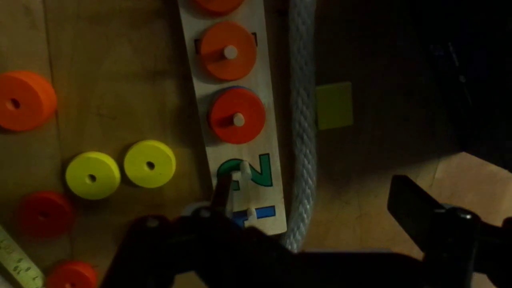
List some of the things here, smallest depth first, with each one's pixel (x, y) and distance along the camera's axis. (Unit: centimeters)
1. orange wooden ring: [237, 116]; 18.0 cm
2. orange wooden ring: [228, 51]; 18.1 cm
3. orange wooden ring: [27, 100]; 18.2 cm
4. wooden number peg board: [226, 42]; 18.2 cm
5. grey braided rope: [302, 12]; 18.5 cm
6. yellow square sticky note: [334, 104]; 21.4 cm
7. yellow wooden ring: [92, 175]; 21.6 cm
8. yellow wooden ring: [148, 163]; 21.8 cm
9. orange wooden ring: [42, 214]; 21.8 cm

